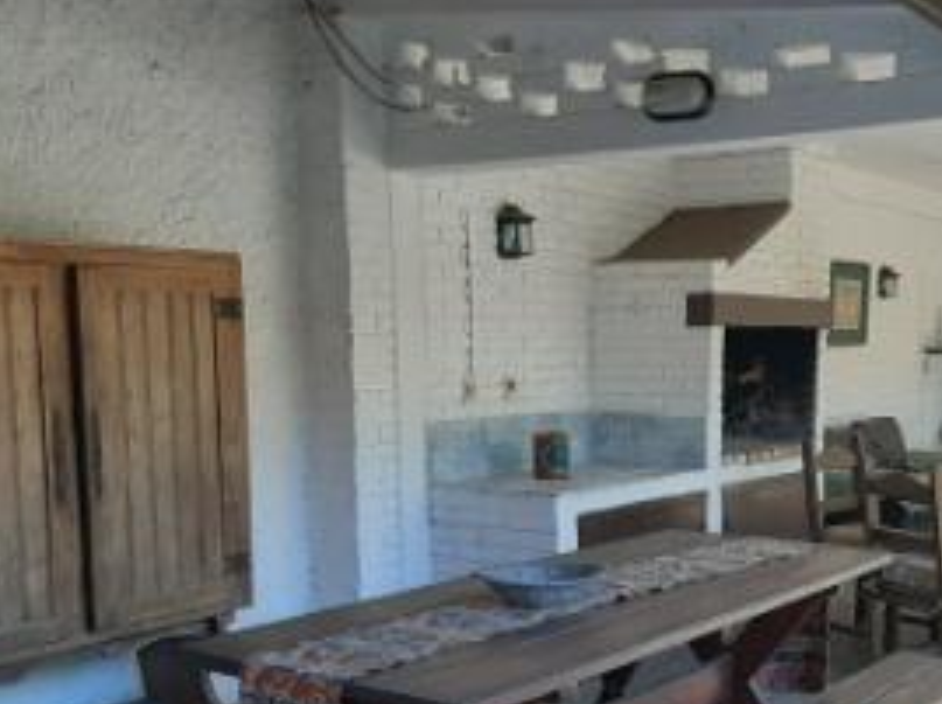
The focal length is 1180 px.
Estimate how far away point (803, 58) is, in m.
3.63
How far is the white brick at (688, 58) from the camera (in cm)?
418.3
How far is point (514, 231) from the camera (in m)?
5.11
